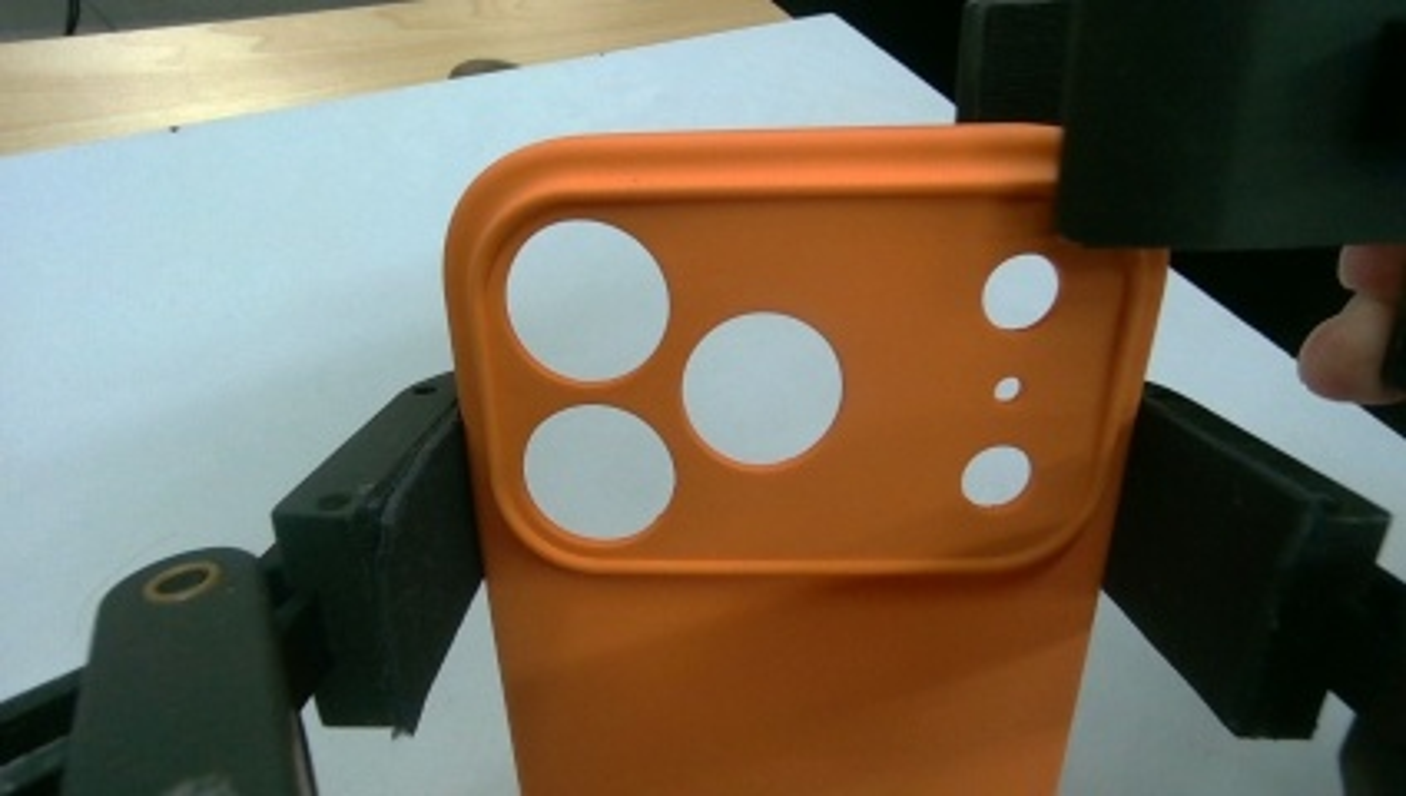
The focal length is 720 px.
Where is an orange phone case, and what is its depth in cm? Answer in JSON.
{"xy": [824, 638], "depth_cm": 8.1}
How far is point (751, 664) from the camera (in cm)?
8.3
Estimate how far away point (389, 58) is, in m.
0.365
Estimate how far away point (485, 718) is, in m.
0.180
